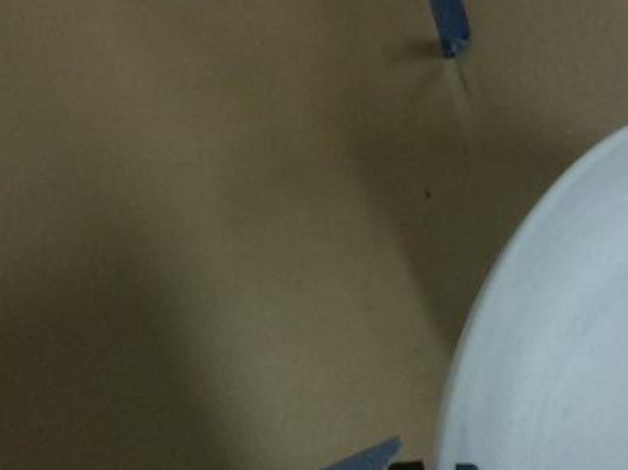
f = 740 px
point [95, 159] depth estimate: 21.1 centimeters
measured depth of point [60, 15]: 20.3 centimeters
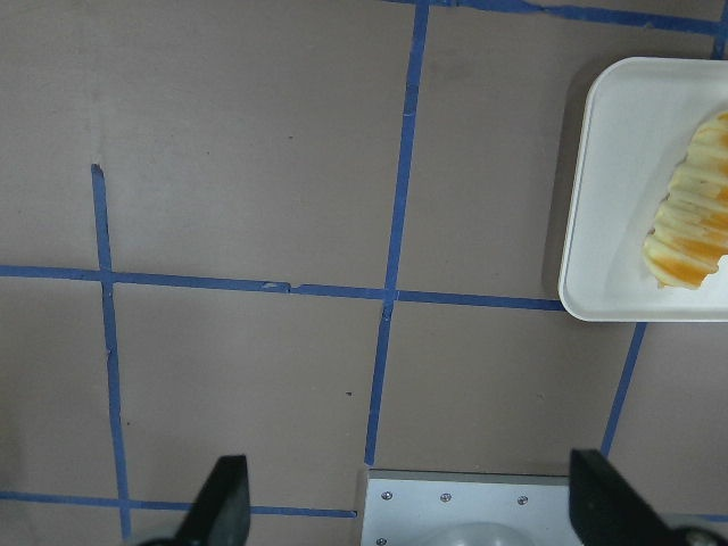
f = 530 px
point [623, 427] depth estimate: 52.9 centimeters
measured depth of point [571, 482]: 14.5 centimeters
